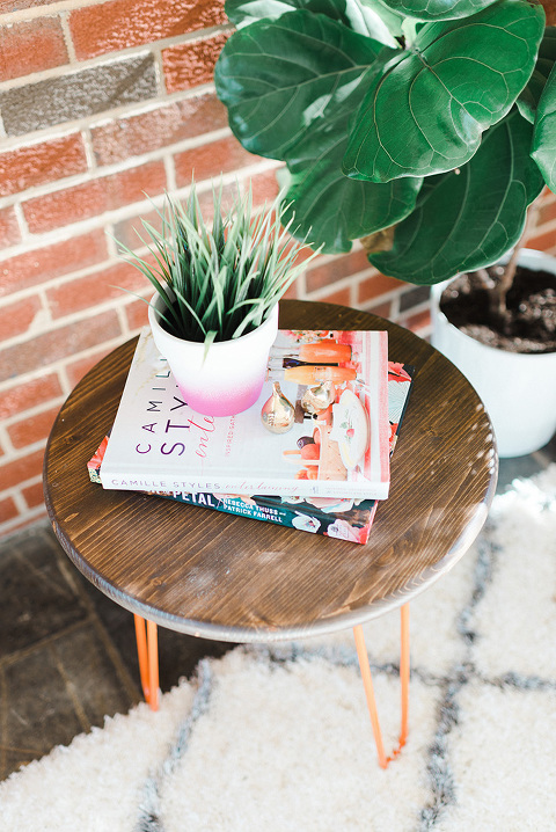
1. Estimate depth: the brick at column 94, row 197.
Maybe 117.7cm.
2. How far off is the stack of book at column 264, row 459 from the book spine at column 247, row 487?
2.8cm
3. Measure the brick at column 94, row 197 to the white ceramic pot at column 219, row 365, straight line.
They're about 38.2cm apart.
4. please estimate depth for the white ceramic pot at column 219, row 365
The depth is 89.3cm.
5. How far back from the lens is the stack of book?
90.2cm.
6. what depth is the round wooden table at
Around 89.6cm.
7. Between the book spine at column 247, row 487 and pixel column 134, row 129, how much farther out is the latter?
Around 25.4cm deeper.
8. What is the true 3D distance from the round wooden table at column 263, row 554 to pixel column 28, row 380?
roughly 50.9cm
